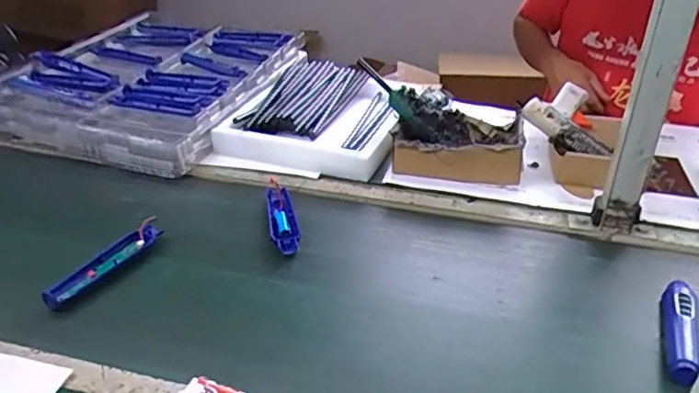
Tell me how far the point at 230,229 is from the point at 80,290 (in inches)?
8.96

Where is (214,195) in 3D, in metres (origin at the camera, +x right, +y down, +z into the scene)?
(-0.213, -0.002, 0.929)

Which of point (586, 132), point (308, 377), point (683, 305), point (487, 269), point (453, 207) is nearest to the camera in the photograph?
point (308, 377)

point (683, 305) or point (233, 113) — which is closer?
point (683, 305)

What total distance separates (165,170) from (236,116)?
17.7 centimetres

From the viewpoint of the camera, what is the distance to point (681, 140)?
42.56 inches

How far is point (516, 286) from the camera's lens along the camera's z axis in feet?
2.438

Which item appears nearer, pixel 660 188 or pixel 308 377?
pixel 308 377

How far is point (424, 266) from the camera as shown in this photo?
2.502 ft

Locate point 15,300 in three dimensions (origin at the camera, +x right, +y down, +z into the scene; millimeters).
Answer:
(-387, 121, 680)

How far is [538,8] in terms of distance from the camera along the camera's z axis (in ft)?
4.351

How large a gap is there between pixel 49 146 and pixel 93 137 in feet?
0.309

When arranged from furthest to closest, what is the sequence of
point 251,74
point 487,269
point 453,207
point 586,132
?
point 251,74 → point 586,132 → point 453,207 → point 487,269

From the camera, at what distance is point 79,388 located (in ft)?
1.903

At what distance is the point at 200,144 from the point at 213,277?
293mm

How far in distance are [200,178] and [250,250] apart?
21.1cm

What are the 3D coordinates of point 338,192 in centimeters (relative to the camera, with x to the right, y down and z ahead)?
(-1.8, -0.6, 92.0)

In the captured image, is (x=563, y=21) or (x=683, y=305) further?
(x=563, y=21)

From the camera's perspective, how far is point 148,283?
75.3cm

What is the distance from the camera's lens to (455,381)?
62.2cm

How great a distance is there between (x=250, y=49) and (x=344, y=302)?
0.791 meters

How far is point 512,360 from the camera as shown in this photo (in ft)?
2.133

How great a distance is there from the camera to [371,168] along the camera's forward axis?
3.164 ft
